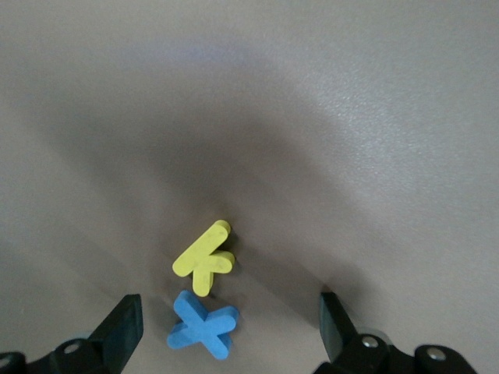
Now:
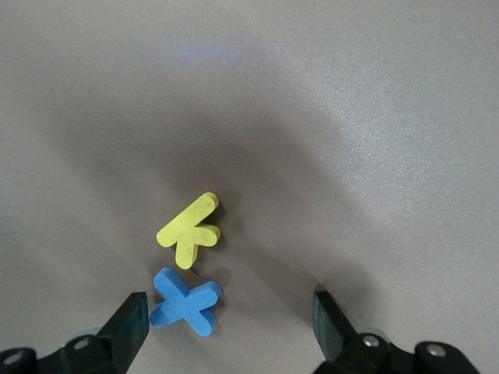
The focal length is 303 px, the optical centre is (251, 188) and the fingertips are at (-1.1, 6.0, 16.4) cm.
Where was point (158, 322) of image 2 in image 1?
[176, 343]
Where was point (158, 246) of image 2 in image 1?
[175, 274]
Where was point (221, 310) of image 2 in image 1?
[236, 331]
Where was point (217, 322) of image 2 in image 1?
[235, 343]
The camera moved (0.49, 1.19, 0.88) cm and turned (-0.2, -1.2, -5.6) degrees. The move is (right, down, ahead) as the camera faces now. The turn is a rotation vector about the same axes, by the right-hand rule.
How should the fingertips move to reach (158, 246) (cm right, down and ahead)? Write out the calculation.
Same point in image 1: (175, 274)
Lens distortion: small
Corrected for the turn = (175, 274) rotated by (0.2, 1.2, 5.6) degrees = (174, 265)
Shift in y = 265 - 246 = 19 px
Pixels from centre = 265 - 188 = 77 px
Depth = (focal length × move down - pixels from centre × move ahead) / shift = (303 × 1.19 - 77 × 0.88) / 19 = (360.57 - 67.76) / 19 = 292.81 / 19 = 15.4 cm
Right of the camera = (x - centre x) × depth / focal length = (158 - 251) × 15.4 / 303 = -4.7 cm
Down from the camera = (y - centre y) × depth / focal length = (246 - 188) × 15.4 / 303 = 2.9 cm
Offset = (right, down, depth) - fingertips = (-4.7, 2.9, 15.4) - (-1.1, 6.0, 16.4) = (-3.6, -3.1, -1.0) cm
Would closing now pinch that exact spot? no
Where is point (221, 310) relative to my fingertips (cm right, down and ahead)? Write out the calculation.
Same point in image 1: (236, 331)
Lens distortion: small, but the parallax is too slight for a reliable depth
Estimated depth ≈ 14.7 cm
Right of the camera = (x - centre x) × depth / focal length = (221 - 251) × 14.7 / 303 = -1.5 cm
Down from the camera = (y - centre y) × depth / focal length = (310 - 188) × 14.7 / 303 = 5.9 cm
Offset = (right, down, depth) - fingertips = (-1.5, 5.9, 14.7) - (-1.1, 6.0, 16.4) = (-0.4, -0.1, -1.7) cm
Would closing now pinch that exact spot? yes
